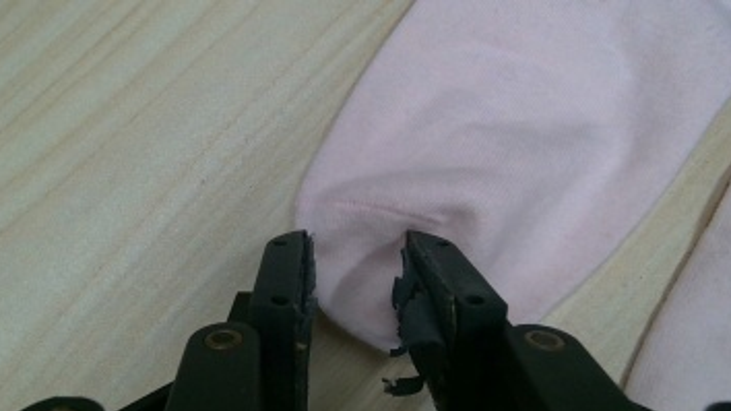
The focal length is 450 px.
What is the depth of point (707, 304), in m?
0.11
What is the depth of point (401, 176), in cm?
10.1
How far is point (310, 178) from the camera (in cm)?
11.6
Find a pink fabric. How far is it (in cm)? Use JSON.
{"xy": [529, 110], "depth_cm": 11.8}
